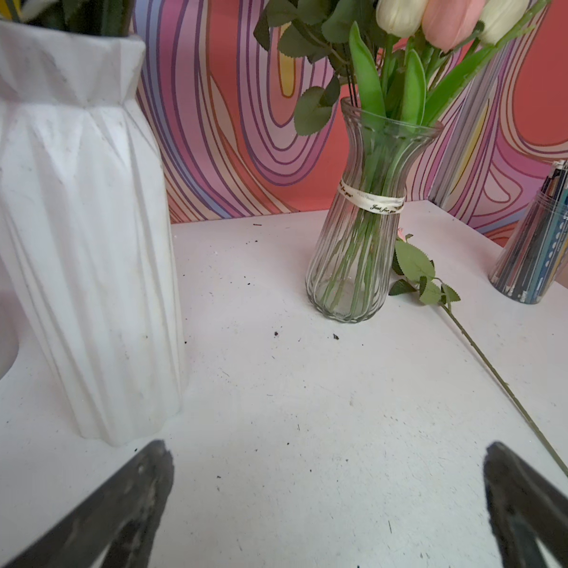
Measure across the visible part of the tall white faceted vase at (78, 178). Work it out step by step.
True size: about 23.2 cm
Edge pixels: (27, 25), (162, 426)
Apparent size = sqrt((162 - 27)^2 + (426 - 25)^2) = 423 px
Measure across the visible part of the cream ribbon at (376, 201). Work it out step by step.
True size: about 6.4 cm
Edge pixels: (339, 192), (401, 208)
Apparent size = sqrt((401 - 339)^2 + (208 - 192)^2) = 64 px
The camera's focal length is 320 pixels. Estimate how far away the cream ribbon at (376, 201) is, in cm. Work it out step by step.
Distance from the camera = focal length * true size / apparent size = 320 * 6.4 / 64 = 32.0 cm
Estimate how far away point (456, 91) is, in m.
0.261
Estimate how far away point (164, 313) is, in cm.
19.8
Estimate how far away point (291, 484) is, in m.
0.237
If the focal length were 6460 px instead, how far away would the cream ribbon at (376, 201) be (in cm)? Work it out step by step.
Distance from the camera = focal length * true size / apparent size = 6460 * 6.4 / 64 = 646.0 cm
